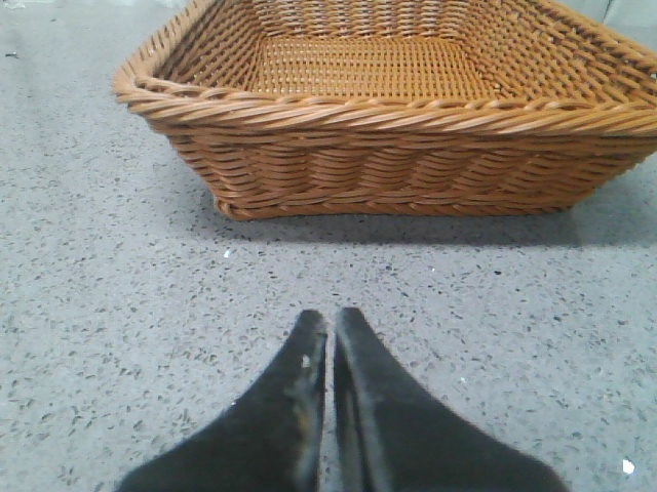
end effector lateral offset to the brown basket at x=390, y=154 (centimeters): right by 2.5
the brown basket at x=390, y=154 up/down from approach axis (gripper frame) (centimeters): up by 2.9
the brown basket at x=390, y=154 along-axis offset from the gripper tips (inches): 3.7
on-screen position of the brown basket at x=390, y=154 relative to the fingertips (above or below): above
